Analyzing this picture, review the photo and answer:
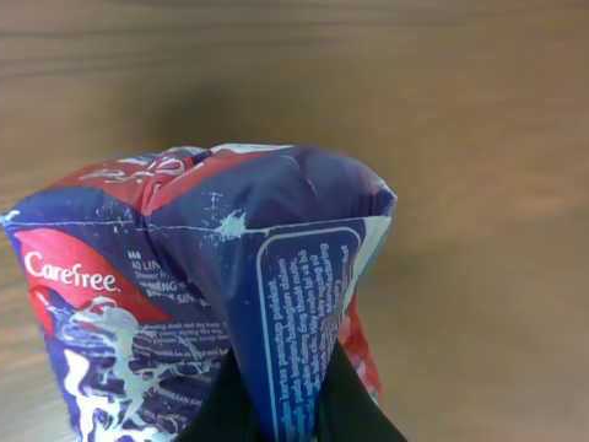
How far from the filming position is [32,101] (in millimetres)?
271

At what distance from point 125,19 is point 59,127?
0.323 feet

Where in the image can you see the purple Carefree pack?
[199, 283]

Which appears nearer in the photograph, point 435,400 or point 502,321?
point 435,400

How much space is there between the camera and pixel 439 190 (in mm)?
351

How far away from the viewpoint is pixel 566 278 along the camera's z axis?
1.225 feet

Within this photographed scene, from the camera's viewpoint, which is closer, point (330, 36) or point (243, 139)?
point (243, 139)

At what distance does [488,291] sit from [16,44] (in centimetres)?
41.8

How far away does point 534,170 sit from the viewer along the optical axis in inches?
15.05

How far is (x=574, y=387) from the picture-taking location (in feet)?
1.171

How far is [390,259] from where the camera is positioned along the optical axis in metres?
0.329

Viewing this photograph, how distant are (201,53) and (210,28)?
0.023 m

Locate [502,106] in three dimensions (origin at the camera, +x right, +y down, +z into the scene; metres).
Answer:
(0.196, -0.109, 0.383)

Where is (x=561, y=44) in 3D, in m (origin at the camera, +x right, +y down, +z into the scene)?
(0.272, -0.180, 0.415)

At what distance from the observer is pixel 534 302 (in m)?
0.360

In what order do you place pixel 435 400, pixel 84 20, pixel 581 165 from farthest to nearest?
1. pixel 581 165
2. pixel 435 400
3. pixel 84 20

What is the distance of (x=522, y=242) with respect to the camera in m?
0.366

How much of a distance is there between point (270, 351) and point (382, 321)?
0.273 m
